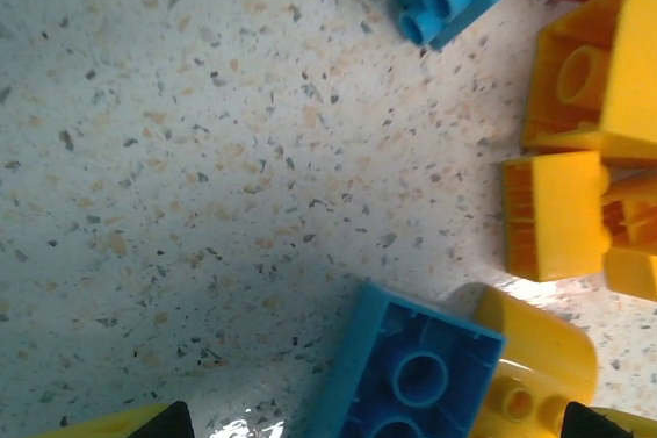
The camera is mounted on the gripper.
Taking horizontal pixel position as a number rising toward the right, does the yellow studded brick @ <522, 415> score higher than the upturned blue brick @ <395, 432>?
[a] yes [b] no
[a] yes
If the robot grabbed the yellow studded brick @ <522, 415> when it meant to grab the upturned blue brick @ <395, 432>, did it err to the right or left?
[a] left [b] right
[b] right
